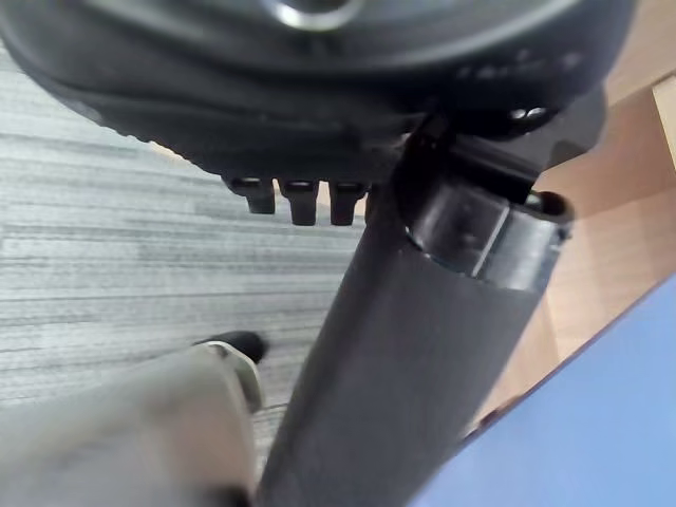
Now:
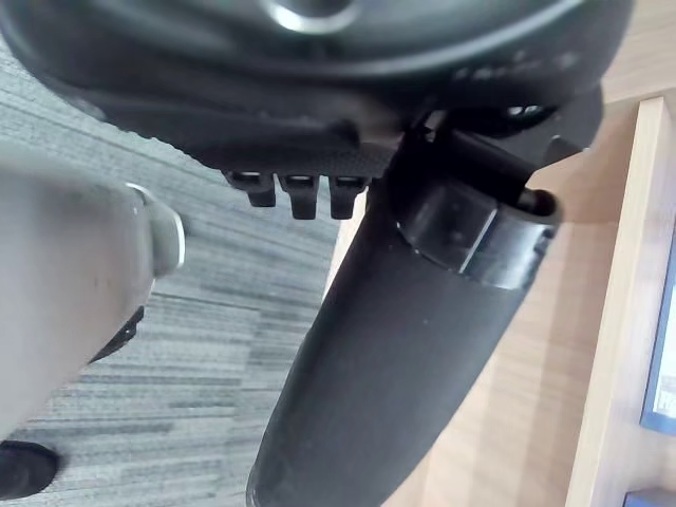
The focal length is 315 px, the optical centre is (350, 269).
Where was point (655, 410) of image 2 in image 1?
out of view
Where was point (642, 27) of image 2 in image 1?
hidden
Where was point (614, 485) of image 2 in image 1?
out of view
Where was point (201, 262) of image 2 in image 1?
[286, 367]
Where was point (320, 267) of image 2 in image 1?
hidden
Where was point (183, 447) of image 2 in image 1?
out of view
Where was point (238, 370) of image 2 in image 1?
hidden
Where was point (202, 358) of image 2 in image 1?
hidden
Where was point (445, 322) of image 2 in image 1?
moved
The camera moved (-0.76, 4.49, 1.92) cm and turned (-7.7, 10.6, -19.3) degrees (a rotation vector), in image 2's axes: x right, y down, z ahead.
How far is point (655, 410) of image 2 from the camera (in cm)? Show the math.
Same point in image 1: out of view, so can't triangulate
Depth ~ 32.0 cm
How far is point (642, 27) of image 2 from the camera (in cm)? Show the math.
Same point in image 1: hidden, so can't triangulate
Depth ~ 23.2 cm
